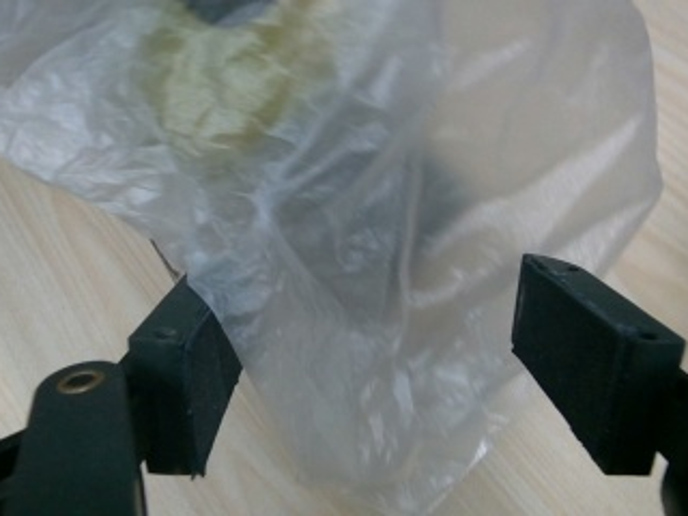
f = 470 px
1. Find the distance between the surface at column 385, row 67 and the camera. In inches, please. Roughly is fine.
9
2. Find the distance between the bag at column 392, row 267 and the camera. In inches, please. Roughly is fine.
8
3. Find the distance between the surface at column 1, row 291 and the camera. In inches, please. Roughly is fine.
8
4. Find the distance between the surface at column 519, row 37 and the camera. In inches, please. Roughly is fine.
10
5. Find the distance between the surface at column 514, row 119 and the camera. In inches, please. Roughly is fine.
9
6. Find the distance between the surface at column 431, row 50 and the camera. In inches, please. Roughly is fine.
9
